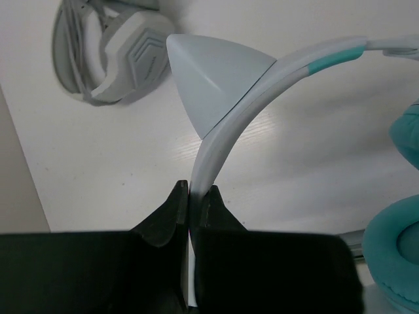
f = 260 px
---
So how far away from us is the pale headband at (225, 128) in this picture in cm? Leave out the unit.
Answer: 11.4
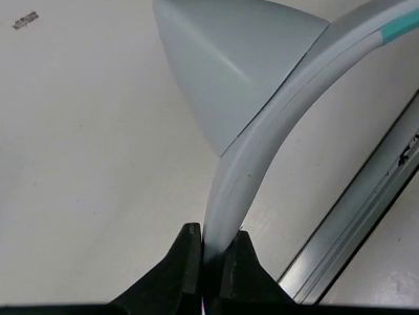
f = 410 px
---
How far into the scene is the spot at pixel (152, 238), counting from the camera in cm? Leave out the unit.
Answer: 41.0
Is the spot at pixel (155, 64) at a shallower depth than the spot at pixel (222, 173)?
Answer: No
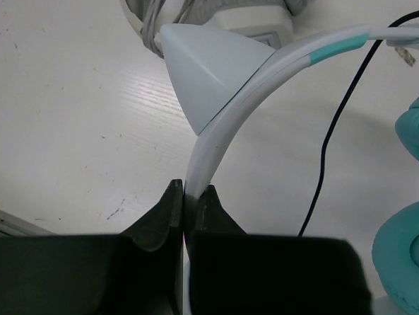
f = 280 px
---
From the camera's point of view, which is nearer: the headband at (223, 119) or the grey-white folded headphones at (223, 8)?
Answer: headband
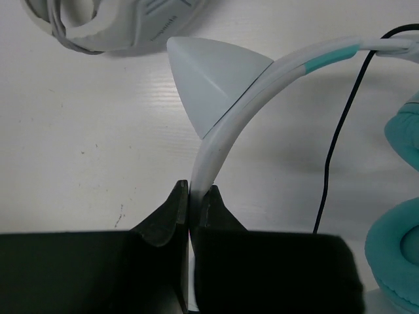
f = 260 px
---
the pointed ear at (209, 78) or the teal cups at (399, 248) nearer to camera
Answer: pointed ear
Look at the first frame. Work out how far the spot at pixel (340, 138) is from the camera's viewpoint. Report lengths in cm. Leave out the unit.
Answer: 33.3
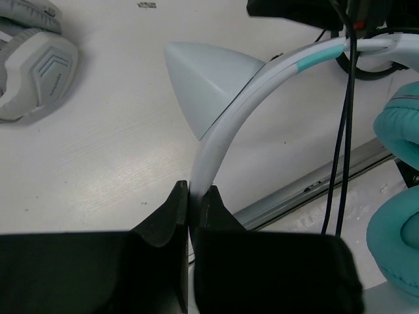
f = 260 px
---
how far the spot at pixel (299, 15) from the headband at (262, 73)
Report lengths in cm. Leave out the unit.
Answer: 13.4
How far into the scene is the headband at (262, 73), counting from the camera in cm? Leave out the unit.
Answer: 11.1
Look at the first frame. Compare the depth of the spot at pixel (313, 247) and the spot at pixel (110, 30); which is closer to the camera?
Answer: spot at pixel (313, 247)
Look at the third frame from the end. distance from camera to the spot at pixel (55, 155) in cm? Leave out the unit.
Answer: 39.2
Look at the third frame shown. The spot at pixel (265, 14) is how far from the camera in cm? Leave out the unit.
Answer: 26.2
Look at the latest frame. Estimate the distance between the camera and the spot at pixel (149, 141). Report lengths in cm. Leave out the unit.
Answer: 42.7
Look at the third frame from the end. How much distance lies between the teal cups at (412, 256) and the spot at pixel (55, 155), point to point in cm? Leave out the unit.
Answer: 41.5
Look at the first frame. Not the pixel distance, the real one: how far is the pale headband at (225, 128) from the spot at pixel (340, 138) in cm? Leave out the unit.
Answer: 27.4
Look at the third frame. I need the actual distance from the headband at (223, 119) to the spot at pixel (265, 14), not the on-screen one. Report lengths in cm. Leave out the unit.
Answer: 19.7
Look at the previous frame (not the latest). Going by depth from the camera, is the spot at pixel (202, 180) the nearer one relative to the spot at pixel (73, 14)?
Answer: Yes
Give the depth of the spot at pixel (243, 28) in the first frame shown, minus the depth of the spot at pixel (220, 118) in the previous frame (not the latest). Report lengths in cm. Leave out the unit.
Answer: 24.1
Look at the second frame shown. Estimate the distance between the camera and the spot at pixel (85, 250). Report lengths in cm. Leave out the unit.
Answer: 42.3
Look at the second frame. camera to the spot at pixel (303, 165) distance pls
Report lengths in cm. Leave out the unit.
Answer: 38.7
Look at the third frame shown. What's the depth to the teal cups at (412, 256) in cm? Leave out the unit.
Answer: 16.3
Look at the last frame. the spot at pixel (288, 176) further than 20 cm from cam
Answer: Yes
